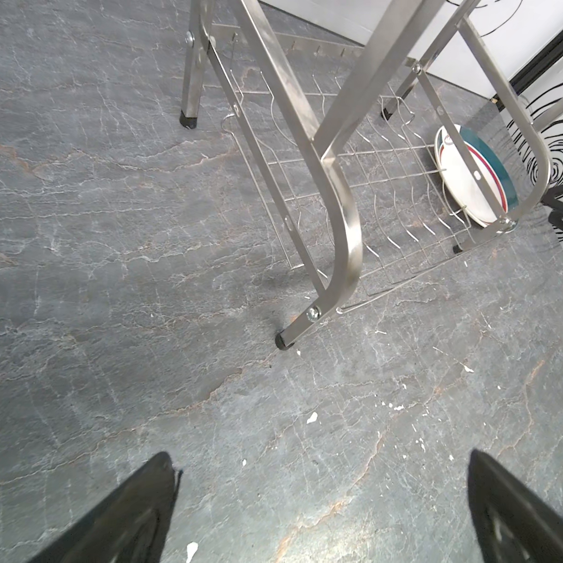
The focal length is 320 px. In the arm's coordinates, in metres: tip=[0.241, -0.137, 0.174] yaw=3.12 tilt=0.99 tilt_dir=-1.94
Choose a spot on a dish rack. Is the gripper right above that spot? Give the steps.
Dish rack: at (347, 229)
Spot straight below the gripper: (211, 454)
Offset right in the picture ≈ 0.029 m
Offset up in the picture ≈ 0.103 m
Picture right, in the arm's axes = (cos(yaw), sin(yaw)) = (cos(3.12), sin(3.12)) = (-1.000, 0.022)
Picture up, in the arm's axes = (-sin(yaw), cos(yaw)) = (-0.022, -1.000)
Move = offset right × picture right + offset up × picture up = 0.029 × (-1.000, 0.022) + 0.103 × (-0.022, -1.000) = (-0.031, -0.102) m
Goal = tip + move = (0.241, -0.137) + (-0.031, -0.102) = (0.210, -0.239) m
Length of the move = √((-0.031)² + (-0.102)²) = 0.107 m
Lined up (within 0.02 m)? 0.107 ≥ 0.02, so no
